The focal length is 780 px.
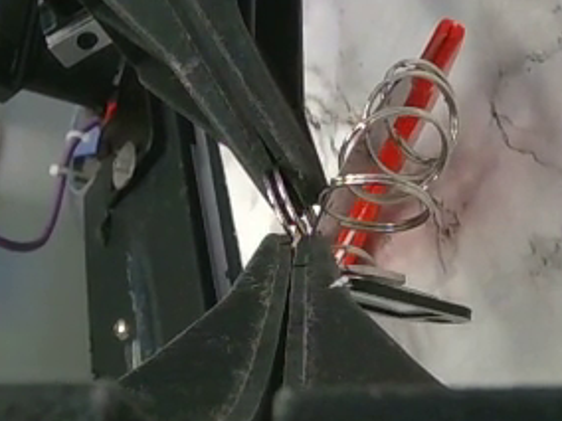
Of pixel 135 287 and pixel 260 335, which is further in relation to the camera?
pixel 135 287

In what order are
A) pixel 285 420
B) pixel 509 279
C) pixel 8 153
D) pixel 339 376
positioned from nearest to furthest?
pixel 285 420 → pixel 339 376 → pixel 509 279 → pixel 8 153

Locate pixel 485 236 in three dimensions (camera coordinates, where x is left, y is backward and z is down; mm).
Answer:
(-63, -236, 8)

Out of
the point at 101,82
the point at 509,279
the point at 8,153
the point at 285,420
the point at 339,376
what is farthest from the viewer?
the point at 8,153

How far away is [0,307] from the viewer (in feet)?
2.217

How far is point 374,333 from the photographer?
0.313 feet

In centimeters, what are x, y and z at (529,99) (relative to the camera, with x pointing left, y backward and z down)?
(-7.6, -23.1, -3.4)

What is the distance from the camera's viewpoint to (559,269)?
21.1 centimetres

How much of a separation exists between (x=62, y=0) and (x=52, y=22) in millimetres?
10

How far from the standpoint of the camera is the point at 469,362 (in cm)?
23.2

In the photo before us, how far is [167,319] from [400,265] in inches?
6.98

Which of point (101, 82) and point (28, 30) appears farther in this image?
point (101, 82)

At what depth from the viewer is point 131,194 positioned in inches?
18.86

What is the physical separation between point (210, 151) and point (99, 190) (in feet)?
0.458

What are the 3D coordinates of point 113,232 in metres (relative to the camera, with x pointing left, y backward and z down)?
(0.103, -0.490, 0.013)

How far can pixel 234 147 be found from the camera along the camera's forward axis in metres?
0.161

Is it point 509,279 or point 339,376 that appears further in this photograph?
point 509,279

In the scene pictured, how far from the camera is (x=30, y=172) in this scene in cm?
69.4

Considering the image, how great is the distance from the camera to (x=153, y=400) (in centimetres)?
7.6

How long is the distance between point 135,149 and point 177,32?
32.3cm

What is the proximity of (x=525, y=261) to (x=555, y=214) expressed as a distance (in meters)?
0.016

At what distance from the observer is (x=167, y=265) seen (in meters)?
0.421

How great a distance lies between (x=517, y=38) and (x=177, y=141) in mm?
247
